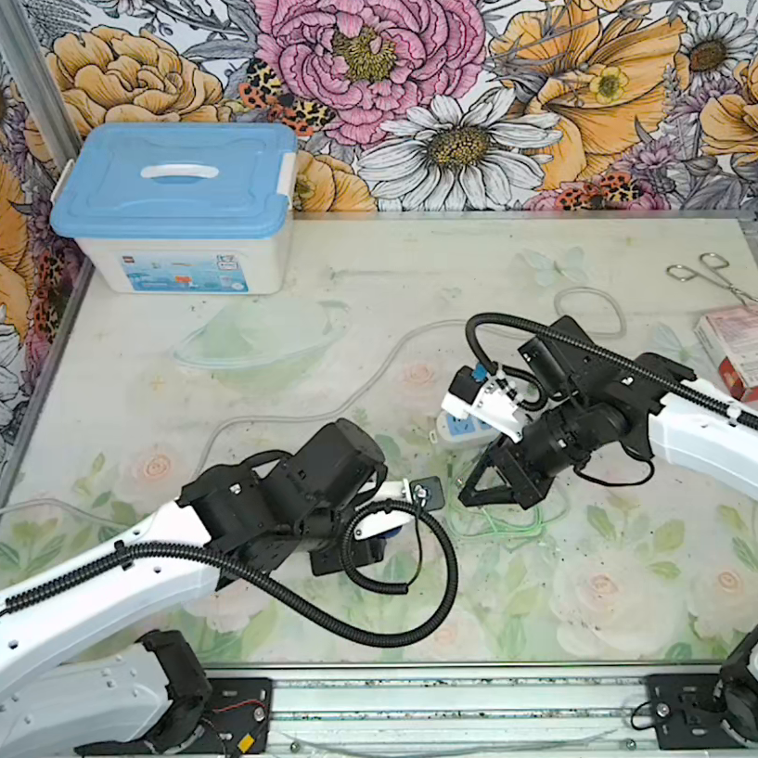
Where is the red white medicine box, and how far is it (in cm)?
(755, 358), 100.2 cm
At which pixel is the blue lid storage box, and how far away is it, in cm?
(160, 231), 99.0 cm
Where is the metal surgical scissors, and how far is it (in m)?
(714, 264), 1.171 m
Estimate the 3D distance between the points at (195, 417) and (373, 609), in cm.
36.6
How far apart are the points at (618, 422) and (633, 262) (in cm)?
64.4
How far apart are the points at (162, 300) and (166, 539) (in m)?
0.656
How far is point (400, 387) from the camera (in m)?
1.018
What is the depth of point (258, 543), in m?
0.542
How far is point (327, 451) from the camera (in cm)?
59.8
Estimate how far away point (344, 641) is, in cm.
53.8
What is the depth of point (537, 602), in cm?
83.2
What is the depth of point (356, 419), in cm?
98.8
